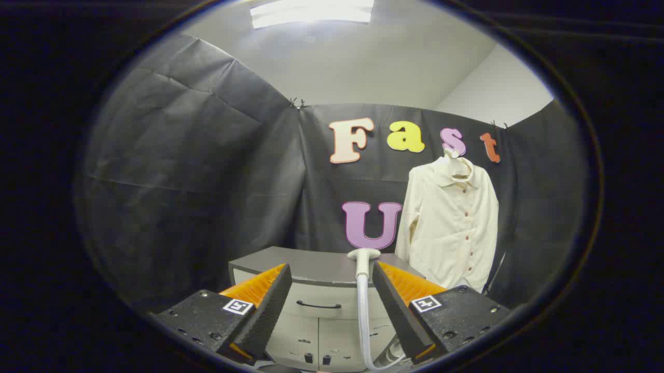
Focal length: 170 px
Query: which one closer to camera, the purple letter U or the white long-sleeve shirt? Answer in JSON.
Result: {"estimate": "white long-sleeve shirt"}
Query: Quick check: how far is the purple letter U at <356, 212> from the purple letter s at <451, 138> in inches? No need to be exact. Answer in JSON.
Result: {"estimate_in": 35}
